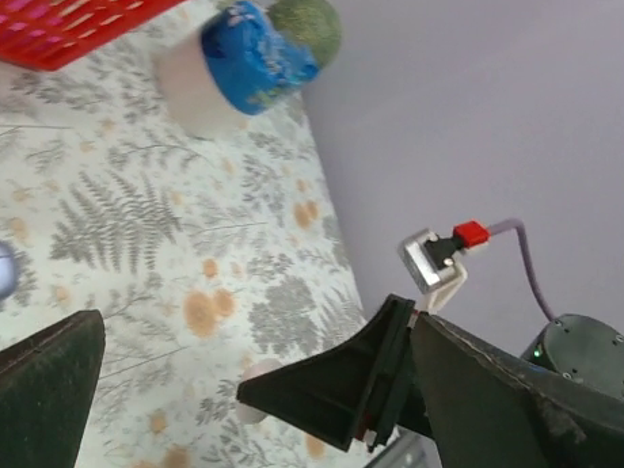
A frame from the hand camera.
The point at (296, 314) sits 66.2 cm from the camera.
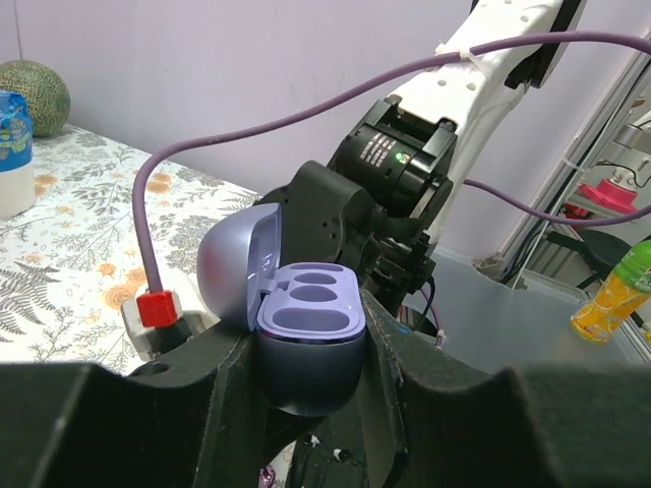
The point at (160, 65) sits 73.7 cm from the camera.
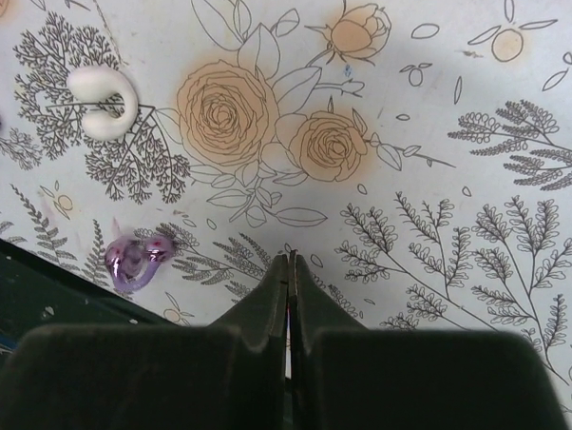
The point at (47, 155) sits 16.6 cm from the camera.
